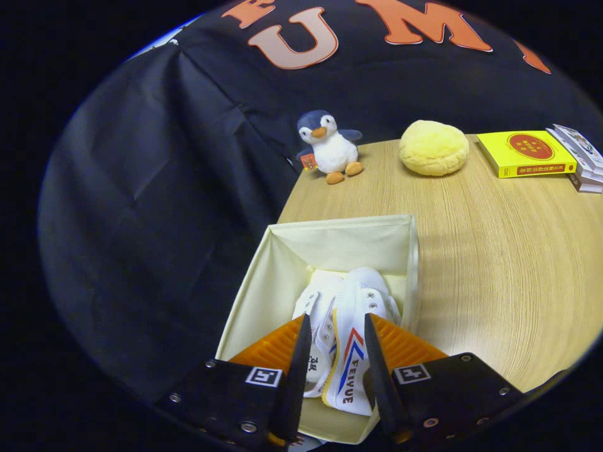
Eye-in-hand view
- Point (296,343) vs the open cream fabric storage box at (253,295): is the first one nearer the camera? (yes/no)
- Yes
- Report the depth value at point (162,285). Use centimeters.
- Approx. 63.1 cm
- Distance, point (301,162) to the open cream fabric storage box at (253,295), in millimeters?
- Approx. 444 mm
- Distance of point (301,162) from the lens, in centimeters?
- Approx. 56.3 cm
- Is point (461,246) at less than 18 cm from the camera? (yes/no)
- No
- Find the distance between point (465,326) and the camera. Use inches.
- Approx. 7.7 in
